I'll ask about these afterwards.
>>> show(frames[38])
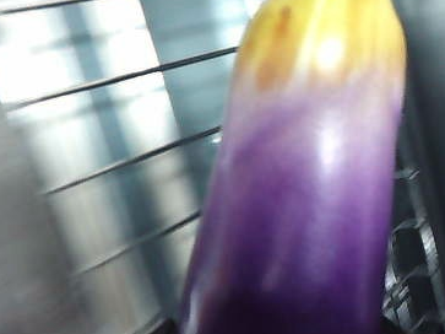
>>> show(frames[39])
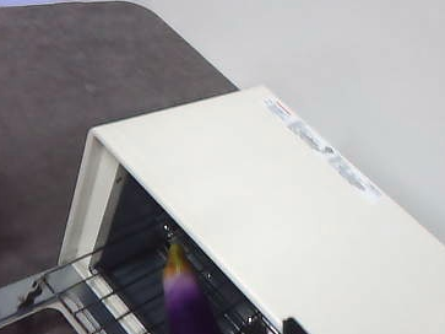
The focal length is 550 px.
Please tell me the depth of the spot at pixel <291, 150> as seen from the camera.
approx. 20 inches

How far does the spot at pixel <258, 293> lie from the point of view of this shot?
approx. 14 inches

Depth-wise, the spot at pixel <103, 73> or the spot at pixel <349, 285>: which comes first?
the spot at pixel <349, 285>

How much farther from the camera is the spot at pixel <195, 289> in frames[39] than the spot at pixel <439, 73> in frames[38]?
5 inches

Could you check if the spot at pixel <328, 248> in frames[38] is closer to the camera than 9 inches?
yes

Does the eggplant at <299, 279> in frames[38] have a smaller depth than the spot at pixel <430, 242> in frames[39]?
yes

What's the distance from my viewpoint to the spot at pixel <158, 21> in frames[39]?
approx. 41 inches

